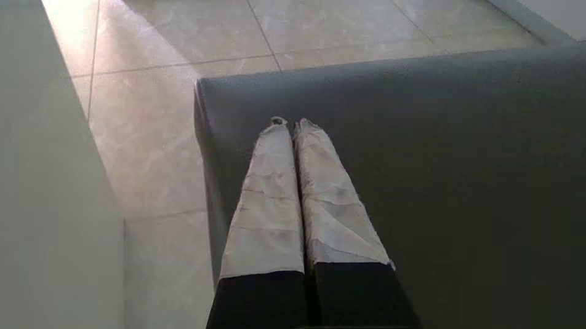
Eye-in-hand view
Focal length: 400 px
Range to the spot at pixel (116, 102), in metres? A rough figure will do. 1.15 metres
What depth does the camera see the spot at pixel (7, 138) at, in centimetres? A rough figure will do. 35 centimetres
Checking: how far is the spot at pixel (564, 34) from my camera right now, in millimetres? 1409 millimetres
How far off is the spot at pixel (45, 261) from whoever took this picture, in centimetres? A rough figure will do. 40 centimetres
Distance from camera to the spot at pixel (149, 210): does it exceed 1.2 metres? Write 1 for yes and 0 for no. 0
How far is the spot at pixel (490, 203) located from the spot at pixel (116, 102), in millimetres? 1113 millimetres
